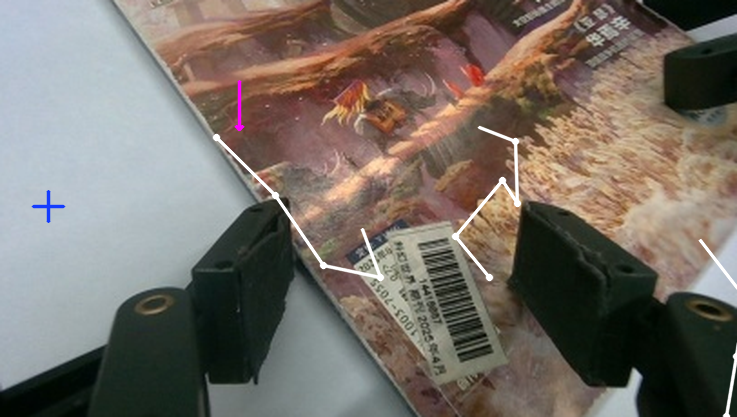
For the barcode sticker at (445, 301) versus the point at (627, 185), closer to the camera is the barcode sticker at (445, 301).
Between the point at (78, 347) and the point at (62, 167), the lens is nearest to the point at (78, 347).
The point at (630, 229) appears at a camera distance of 12 centimetres.
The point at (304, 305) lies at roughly 10 centimetres from the camera.
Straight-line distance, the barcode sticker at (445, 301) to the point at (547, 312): 3 centimetres.
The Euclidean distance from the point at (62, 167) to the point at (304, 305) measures 8 centimetres.
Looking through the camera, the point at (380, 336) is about 9 centimetres away.
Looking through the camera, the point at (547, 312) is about 8 centimetres away.
